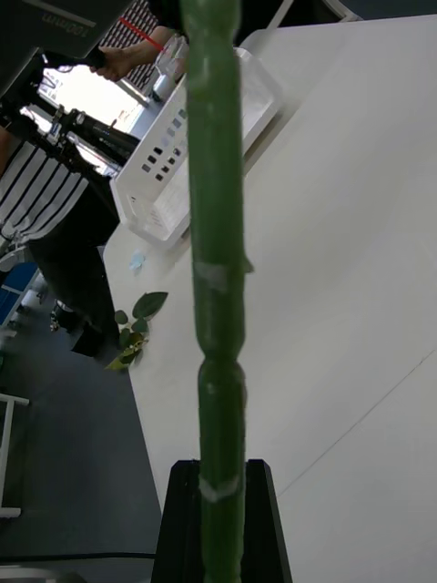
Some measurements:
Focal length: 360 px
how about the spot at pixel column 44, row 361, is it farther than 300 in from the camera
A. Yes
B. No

B

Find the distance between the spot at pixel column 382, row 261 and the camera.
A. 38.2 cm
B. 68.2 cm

A

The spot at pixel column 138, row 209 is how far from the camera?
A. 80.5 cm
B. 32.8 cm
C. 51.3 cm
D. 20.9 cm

A

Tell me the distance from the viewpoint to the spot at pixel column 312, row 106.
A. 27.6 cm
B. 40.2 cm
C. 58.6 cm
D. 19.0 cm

C

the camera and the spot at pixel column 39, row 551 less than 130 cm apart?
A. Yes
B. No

B

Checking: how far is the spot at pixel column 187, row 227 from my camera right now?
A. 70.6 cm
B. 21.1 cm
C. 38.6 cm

A

